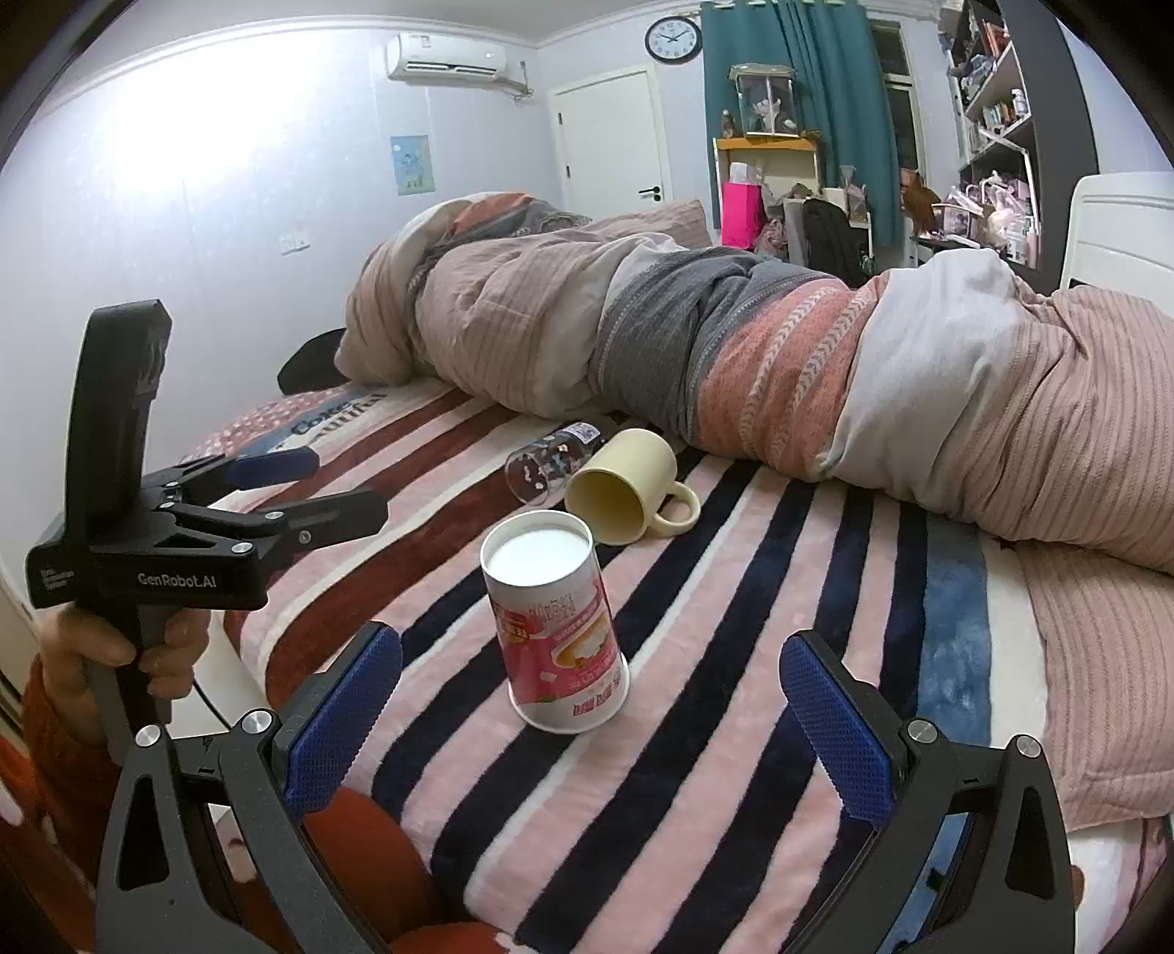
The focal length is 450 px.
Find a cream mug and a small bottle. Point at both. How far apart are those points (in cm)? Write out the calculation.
Cream mug: pixel (609, 508), depth: about 42.4 cm
Small bottle: pixel (544, 465), depth: about 46.7 cm
Gap across the image: about 7.8 cm
Depth gap = 46.7 - 42.4 = 4.3 cm
Distance = sqrt(gap across the image^2 + depth gap^2) = sqrt(7.8^2 + 4.3^2) = 8.9 cm
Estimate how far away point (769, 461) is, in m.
0.455
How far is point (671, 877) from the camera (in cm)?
16.8
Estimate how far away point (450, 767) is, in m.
0.237
